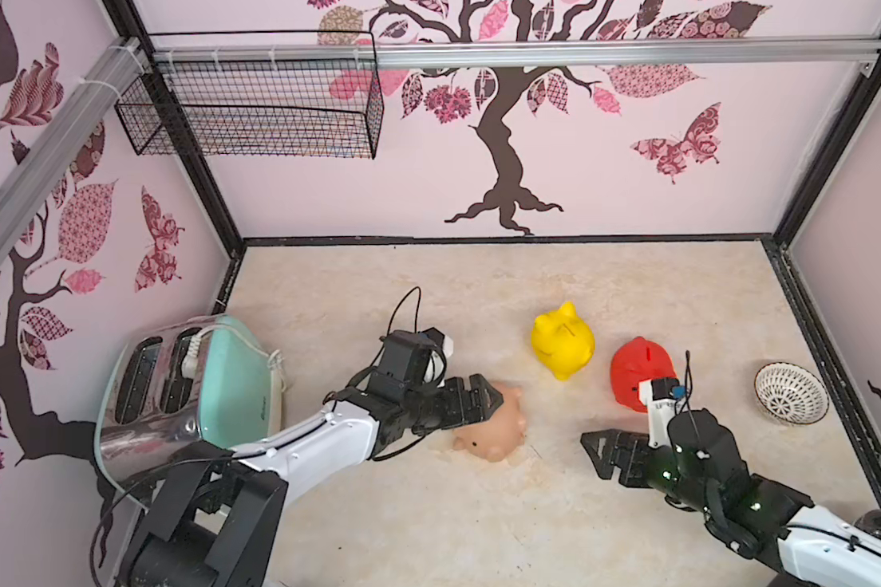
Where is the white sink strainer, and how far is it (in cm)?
(793, 393), 97.7 cm
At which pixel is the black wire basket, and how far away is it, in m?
(231, 111), 1.233 m
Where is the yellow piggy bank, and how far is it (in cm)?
(560, 337), 96.9 cm
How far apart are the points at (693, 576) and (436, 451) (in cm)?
41.8
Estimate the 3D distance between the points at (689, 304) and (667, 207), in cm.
22.3
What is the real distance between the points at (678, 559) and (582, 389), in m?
0.299
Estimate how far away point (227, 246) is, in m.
1.235
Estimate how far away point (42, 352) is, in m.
0.741
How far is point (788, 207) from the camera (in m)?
1.225
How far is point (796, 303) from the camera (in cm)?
116.2
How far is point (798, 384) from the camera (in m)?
0.976
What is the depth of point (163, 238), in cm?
101.9
